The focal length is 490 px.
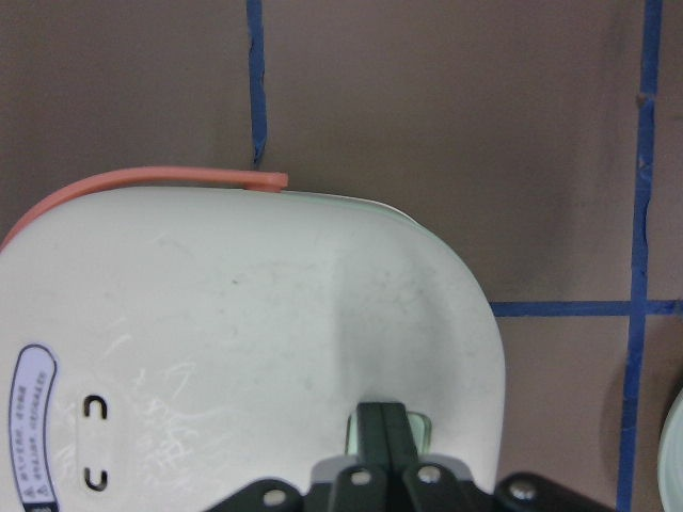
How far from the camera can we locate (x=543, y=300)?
0.327m

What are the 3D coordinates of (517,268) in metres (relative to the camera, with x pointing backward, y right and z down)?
(-0.325, 0.111, 0.010)

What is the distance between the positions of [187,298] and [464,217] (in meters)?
0.215

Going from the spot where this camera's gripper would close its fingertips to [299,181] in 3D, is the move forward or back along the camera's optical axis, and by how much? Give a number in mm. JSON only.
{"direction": "forward", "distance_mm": 168}

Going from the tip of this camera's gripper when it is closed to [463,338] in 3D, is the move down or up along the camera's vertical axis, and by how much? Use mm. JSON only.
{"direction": "up", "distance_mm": 33}

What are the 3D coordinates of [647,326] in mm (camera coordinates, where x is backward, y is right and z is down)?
(-324, 197, 49)

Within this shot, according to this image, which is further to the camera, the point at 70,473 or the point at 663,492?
the point at 663,492

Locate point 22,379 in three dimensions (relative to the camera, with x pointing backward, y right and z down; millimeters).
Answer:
(-160, -106, 41)

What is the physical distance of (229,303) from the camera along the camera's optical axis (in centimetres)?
15.1

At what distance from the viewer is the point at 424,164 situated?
32.0cm

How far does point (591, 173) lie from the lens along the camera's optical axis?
312mm

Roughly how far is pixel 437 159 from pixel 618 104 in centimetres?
11.5

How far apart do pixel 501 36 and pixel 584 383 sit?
9.19 inches

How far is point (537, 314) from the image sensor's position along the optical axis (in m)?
0.329

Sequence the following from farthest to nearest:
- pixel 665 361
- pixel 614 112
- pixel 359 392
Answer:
pixel 665 361 → pixel 614 112 → pixel 359 392

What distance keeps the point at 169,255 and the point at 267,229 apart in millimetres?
31

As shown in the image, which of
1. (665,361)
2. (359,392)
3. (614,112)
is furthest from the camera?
(665,361)

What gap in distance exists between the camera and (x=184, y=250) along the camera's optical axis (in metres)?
0.154

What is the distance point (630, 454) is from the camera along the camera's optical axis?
338 mm

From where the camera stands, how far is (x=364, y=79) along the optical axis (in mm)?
315

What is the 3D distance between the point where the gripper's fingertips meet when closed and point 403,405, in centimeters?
1.5

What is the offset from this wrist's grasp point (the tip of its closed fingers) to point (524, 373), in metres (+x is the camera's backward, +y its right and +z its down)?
(-0.176, 0.109, 0.023)

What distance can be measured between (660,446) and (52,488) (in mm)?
339

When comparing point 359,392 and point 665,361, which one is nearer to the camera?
point 359,392

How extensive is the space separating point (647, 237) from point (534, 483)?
0.869 feet

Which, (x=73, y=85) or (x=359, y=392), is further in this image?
(x=73, y=85)

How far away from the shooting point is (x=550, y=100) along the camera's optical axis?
308mm
